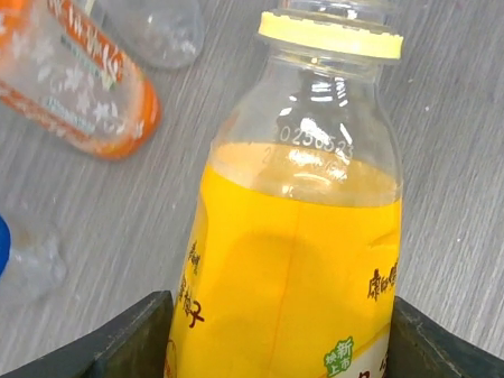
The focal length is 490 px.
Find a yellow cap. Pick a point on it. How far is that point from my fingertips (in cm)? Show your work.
Where the fingertips would meet: pixel (270, 303), depth ≈ 14.9 cm
Yellow cap: pixel (332, 37), depth ≈ 9.1 cm
Forward = object depth − fingertip depth = 9.1 − 14.9 = -5.8 cm
Right of the fingertips ≈ 1.3 cm
Down from the fingertips ≈ -5.7 cm
Total distance = √(forward² + right² + down²) = √((-5.8)² + 1.3² + (-5.7)²) = 8.2 cm
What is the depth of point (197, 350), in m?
0.109
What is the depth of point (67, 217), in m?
0.363
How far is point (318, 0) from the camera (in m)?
0.089
